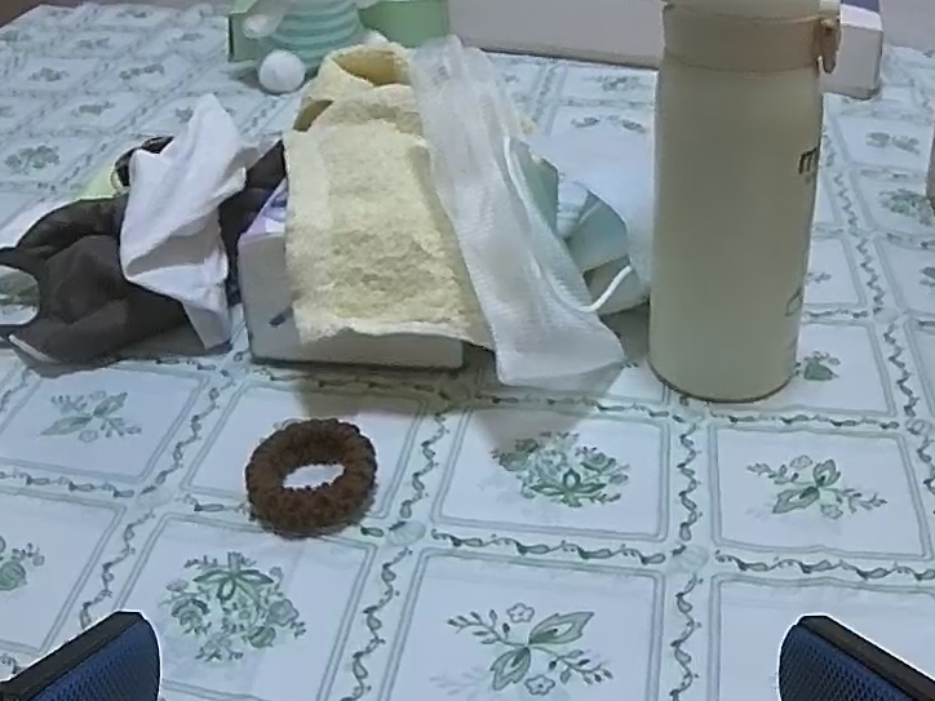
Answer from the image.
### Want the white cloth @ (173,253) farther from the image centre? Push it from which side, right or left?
Right.

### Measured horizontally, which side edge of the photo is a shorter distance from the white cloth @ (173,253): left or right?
Left.

